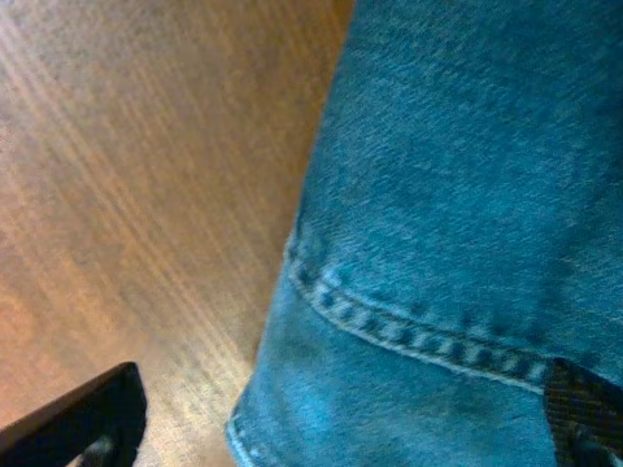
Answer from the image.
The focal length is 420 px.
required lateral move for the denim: Right.
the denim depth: 9.2 cm.
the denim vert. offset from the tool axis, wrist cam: Up: 3.2 cm.
